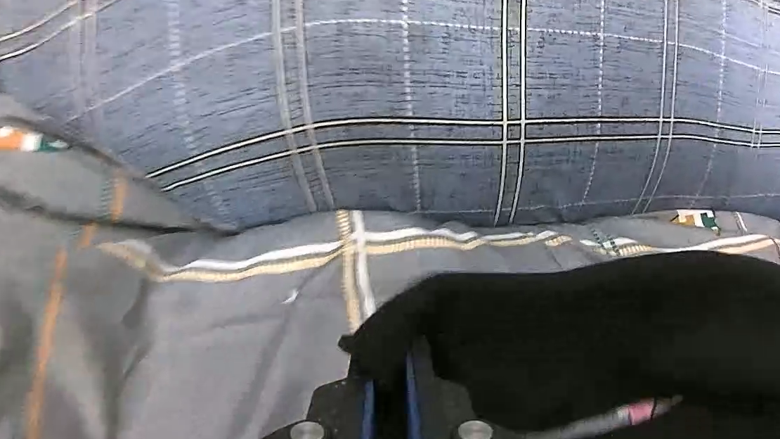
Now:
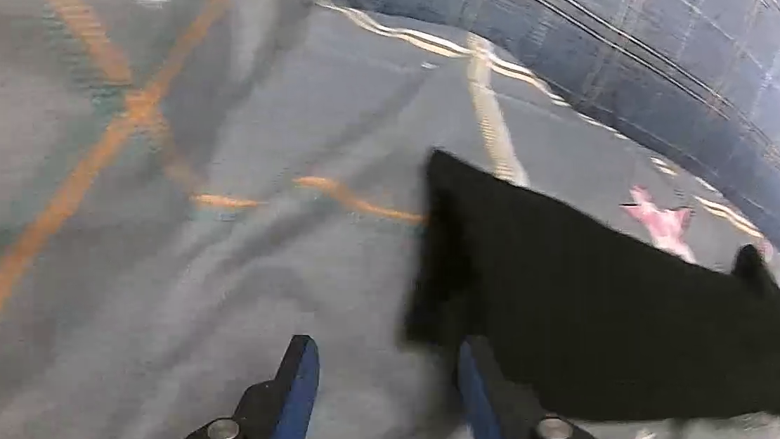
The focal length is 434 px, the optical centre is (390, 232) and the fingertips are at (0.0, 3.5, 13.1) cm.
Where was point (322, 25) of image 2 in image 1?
[166, 314]
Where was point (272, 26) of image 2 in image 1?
[103, 379]
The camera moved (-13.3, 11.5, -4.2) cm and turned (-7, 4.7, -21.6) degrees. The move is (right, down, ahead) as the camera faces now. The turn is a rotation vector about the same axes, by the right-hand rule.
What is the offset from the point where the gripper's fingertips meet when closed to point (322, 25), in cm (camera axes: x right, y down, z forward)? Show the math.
Match in image 1: (166, 314)
Lens distortion: too large to triangulate
Depth ≈ 30.3 cm
Right of the camera ≈ -5.2 cm
Down from the camera ≈ -15.8 cm
Offset = (right, down, depth) - fingertips = (-5.2, -15.8, 30.3) - (0.0, 3.5, 13.1) = (-5.2, -19.3, 17.2) cm
Between the fingers? no
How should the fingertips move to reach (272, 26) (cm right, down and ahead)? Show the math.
Match in image 1: (103, 379)
Lens distortion: too large to triangulate
Depth ≈ 24.9 cm
Right of the camera ≈ -7.6 cm
Down from the camera ≈ -13.2 cm
Offset = (right, down, depth) - fingertips = (-7.6, -13.2, 24.9) - (0.0, 3.5, 13.1) = (-7.6, -16.7, 11.8) cm
Between the fingers? no
